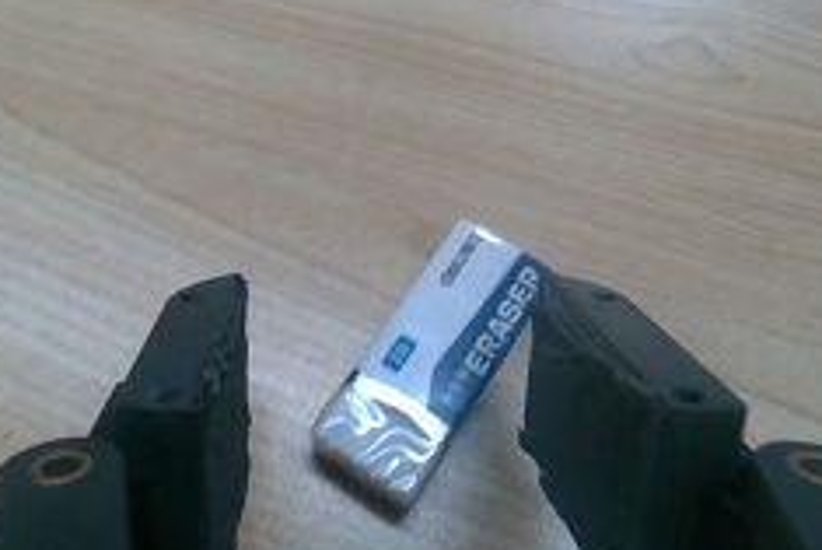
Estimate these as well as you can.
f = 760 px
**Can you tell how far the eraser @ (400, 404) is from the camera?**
Approximately 11.0 cm.

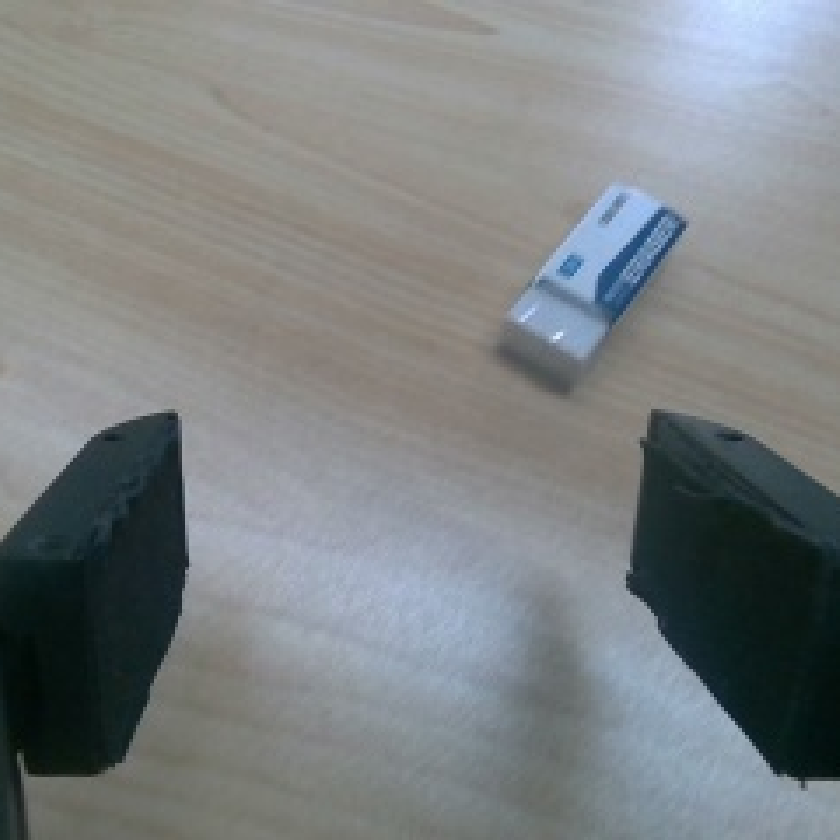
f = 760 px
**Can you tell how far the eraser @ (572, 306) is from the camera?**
Approximately 14.2 cm.

